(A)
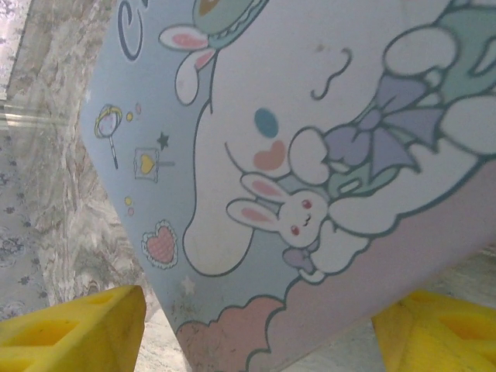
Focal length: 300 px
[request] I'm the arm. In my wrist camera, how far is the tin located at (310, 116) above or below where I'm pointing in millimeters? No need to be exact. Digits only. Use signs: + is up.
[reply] 56
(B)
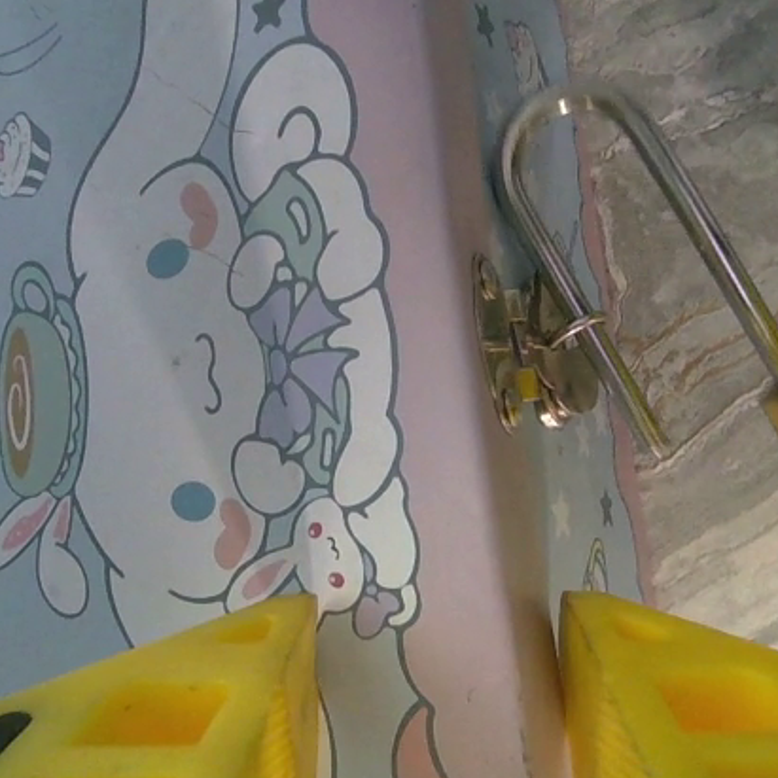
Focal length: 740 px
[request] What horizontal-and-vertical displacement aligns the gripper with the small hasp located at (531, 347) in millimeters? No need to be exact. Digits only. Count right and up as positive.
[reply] 13, 30
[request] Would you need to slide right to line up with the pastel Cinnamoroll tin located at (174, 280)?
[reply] no
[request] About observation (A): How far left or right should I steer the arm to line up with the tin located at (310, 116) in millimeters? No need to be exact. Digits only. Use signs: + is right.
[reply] 12
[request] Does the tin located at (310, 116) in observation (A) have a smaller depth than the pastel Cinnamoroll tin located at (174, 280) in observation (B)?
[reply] yes
